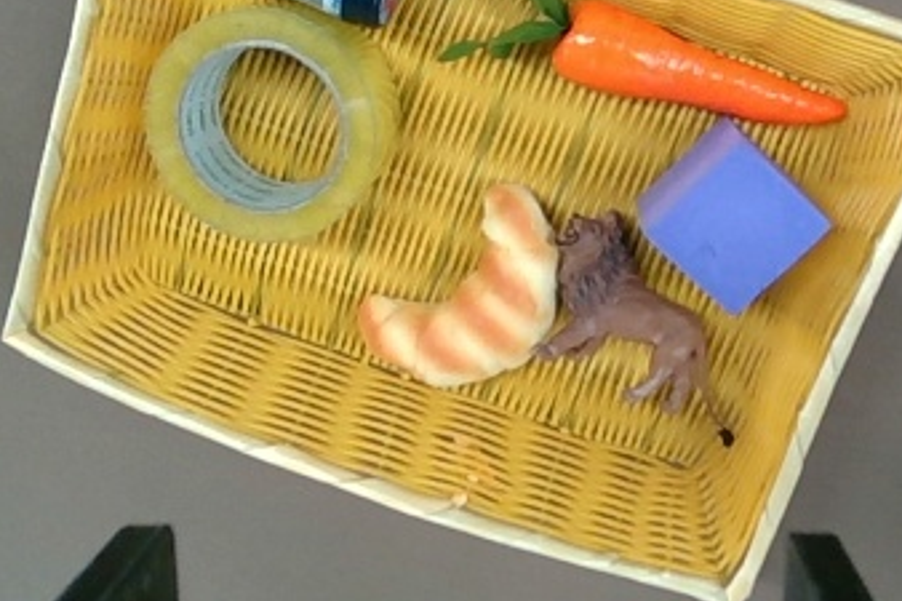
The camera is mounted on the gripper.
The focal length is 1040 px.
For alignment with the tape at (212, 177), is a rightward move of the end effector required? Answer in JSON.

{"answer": false}

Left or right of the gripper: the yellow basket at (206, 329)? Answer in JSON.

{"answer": "left"}

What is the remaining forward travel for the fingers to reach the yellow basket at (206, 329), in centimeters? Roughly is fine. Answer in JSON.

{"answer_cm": 38}

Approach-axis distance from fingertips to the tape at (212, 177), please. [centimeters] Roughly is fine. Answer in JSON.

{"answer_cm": 34}

